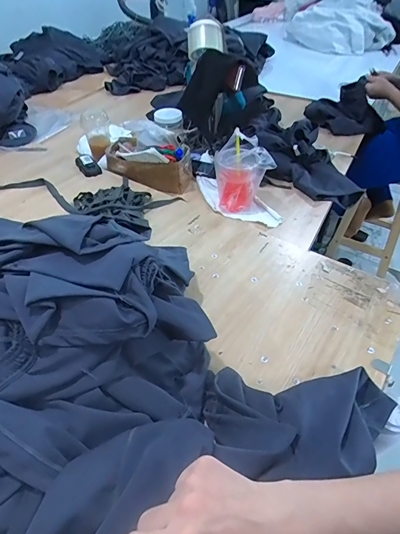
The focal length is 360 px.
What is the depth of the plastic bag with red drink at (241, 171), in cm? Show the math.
Endpoints: (263, 148), (222, 212)
Physical span: about 20.2 cm
Apparent span = sqrt((263 - 222)^2 + (212 - 148)^2) = 76 px
Depth = focal length * physical span / apparent span = 360 * 20.2 / 76 = 95.7 cm
